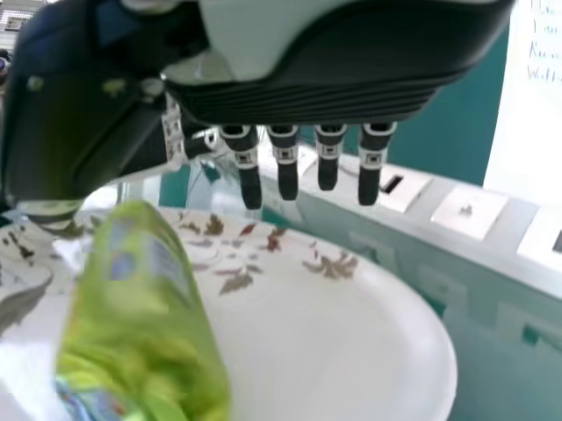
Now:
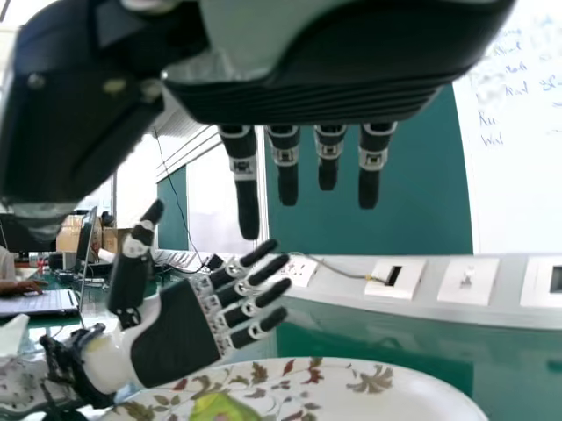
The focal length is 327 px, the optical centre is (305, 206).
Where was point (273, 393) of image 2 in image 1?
[220, 247]
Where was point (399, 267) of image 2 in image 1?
[401, 178]
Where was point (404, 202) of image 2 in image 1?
[426, 113]
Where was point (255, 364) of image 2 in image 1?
[213, 216]
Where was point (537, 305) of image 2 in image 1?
[534, 259]
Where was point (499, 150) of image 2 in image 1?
[542, 87]
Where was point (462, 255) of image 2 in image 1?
[470, 184]
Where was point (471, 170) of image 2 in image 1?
[506, 99]
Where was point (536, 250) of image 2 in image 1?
[551, 204]
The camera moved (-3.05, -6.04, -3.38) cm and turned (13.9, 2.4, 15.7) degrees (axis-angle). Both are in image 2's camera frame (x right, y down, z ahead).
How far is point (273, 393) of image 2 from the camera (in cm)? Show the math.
In image 1: (220, 247)
Lens distortion: too large to triangulate
Estimated depth: about 27.9 cm
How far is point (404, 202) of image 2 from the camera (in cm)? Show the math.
In image 1: (426, 113)
Lens distortion: too large to triangulate
Estimated depth: about 54.2 cm
